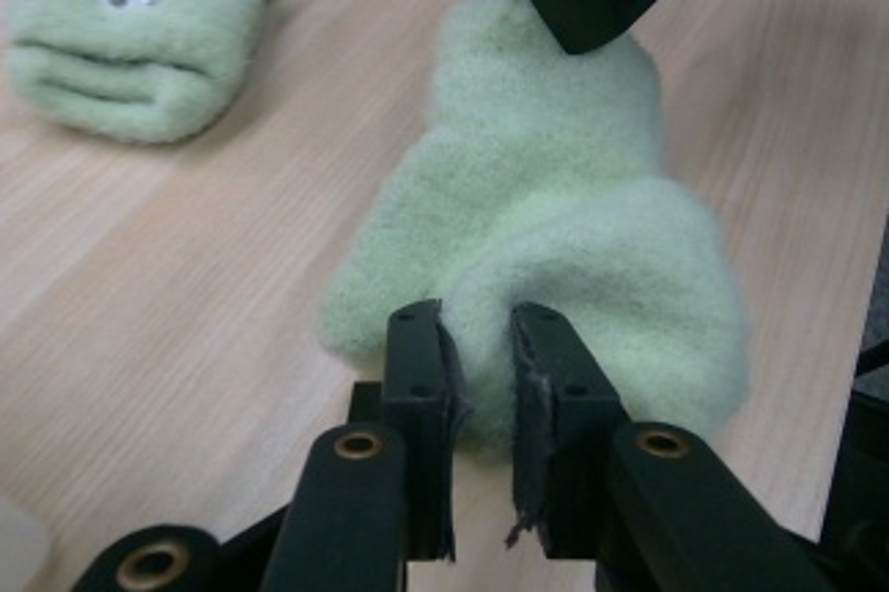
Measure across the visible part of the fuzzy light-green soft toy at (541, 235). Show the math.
Physical span: about 6.6 cm
Edges: (394, 172), (744, 324)
Span in the image = sqrt((744 - 394)^2 + (324 - 172)^2) = 382 px
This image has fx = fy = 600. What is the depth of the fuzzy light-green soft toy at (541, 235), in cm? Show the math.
Distance = focal length * physical span / span in the image = 600 * 6.6 / 382 = 10.4 cm
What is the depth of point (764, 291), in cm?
15.6
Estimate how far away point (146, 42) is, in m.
0.17
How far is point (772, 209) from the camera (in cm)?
17.0
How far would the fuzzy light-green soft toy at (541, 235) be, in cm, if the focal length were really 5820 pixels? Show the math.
Distance = focal length * physical span / span in the image = 5820 * 6.6 / 382 = 100.6 cm
